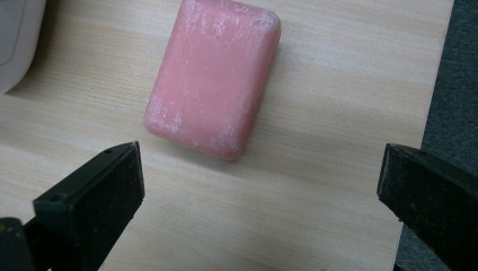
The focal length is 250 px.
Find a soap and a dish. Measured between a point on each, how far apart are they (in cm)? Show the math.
Soap: at (214, 77), depth ≈ 11.9 cm
Dish: at (17, 38), depth ≈ 13.2 cm
Gap across the image ≈ 11.1 cm
Depth gap = 13.2 - 11.9 = 1.3 cm
Total distance = sqrt(gap across the image^2 + depth gap^2) = sqrt(11.1^2 + 1.3^2) = 11.2 cm
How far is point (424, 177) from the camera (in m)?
0.07
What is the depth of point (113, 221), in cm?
7.3
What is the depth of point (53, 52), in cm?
16.8
